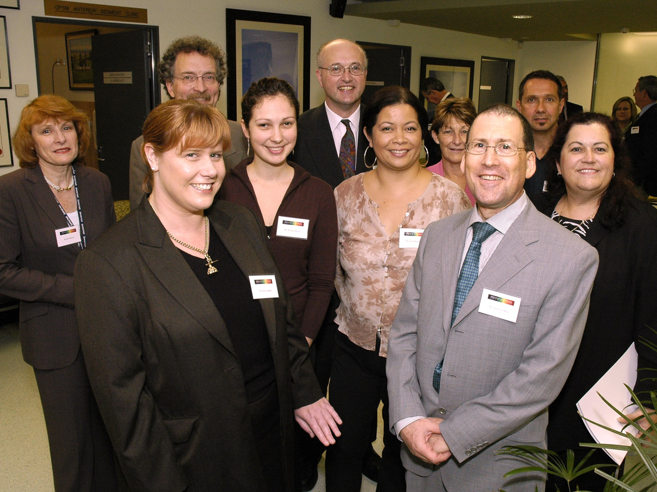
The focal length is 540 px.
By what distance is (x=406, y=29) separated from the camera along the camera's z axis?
776 centimetres

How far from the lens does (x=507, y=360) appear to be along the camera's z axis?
1.56 meters

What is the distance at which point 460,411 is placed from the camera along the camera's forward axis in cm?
158

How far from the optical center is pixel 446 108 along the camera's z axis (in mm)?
2937

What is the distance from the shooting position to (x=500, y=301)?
60.4 inches

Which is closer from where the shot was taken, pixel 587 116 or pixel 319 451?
pixel 587 116

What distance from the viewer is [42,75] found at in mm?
7723

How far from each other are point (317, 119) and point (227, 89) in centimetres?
327

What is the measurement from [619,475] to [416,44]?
689cm

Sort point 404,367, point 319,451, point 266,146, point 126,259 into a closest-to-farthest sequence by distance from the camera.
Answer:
point 126,259
point 404,367
point 266,146
point 319,451

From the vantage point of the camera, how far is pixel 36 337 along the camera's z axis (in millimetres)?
2218

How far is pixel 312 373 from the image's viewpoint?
1.90m

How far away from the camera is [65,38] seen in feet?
24.7

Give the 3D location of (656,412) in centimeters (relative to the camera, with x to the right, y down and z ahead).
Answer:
(83, 42, 134)

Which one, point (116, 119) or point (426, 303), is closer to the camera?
point (426, 303)

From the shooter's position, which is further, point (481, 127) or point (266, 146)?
point (266, 146)

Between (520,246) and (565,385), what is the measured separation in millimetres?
727

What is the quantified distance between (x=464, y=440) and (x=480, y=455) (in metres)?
0.12

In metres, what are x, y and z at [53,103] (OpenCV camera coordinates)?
(-1.20, -0.63, 2.40)

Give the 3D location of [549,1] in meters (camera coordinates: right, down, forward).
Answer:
(2.24, -2.48, 5.44)

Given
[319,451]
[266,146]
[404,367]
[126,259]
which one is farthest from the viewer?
[319,451]

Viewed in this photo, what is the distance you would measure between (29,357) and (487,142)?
1.96 metres

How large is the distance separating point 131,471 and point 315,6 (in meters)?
6.22
